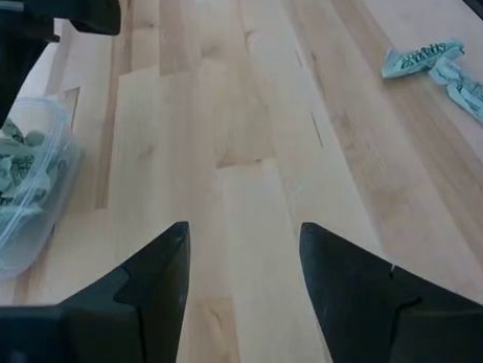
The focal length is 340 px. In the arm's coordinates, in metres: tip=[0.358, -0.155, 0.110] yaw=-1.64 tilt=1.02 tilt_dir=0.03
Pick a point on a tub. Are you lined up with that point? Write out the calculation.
Tub: pixel (36, 210)
Where the gripper would land, going straight down: (265, 323)
Offset right in the image: about -0.149 m
Offset up in the image: about 0.074 m
Image right, in the arm's axes = (cos(yaw), sin(yaw)) = (cos(-1.64), sin(-1.64)) = (-0.069, -0.998)
Image up, in the arm's axes = (-sin(yaw), cos(yaw)) = (0.998, -0.069)
Move = offset right * image right + offset up * image up = -0.149 * (-0.069, -0.998) + 0.074 * (0.998, -0.069) = (0.084, 0.144) m
Goal = tip + move = (0.358, -0.155) + (0.084, 0.144) = (0.442, -0.011) m
Length of the move = sqrt(0.084^2 + 0.144^2) = 0.167 m
Lined up (within 0.02 m)? 0.167 >= 0.02, so no
